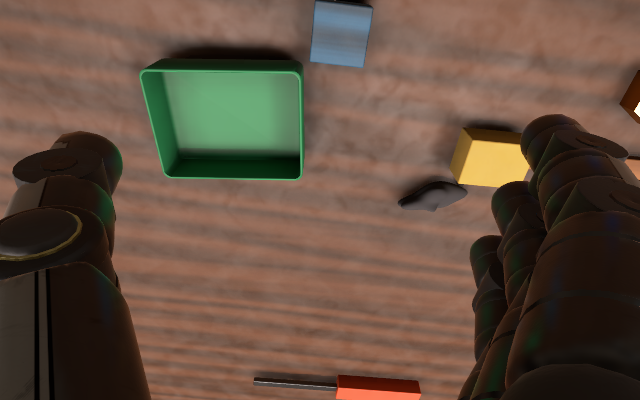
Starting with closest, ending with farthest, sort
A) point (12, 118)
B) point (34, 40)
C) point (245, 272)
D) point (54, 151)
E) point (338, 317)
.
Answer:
point (54, 151) → point (34, 40) → point (12, 118) → point (245, 272) → point (338, 317)

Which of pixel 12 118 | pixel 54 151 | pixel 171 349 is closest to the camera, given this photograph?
pixel 54 151

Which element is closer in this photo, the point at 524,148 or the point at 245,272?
the point at 524,148

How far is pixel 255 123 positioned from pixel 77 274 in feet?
1.30

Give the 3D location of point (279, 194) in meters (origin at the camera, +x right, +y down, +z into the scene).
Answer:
(-0.058, -0.008, 0.524)

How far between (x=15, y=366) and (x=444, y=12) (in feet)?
1.46

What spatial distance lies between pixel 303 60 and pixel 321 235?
257mm

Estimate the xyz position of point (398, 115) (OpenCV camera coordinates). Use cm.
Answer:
(9.8, -10.5, 45.8)

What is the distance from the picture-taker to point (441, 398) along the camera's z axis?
0.80m

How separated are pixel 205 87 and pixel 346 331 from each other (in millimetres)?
489

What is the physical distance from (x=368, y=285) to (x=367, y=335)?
0.13 meters

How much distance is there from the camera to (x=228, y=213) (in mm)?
543

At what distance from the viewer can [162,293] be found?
63.7 cm

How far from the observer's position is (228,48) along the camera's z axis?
0.42 metres

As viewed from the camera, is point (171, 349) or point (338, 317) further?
point (171, 349)

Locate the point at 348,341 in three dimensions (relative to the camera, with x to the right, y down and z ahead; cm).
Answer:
(5.4, 27.0, 70.0)

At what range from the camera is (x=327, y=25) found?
0.38m

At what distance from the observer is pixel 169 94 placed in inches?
17.51

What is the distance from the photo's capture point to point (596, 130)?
0.47 m

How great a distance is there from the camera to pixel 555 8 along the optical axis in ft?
1.28

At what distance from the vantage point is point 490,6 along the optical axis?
0.39m

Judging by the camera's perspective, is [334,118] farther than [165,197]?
No

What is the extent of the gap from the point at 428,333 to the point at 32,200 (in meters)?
0.69
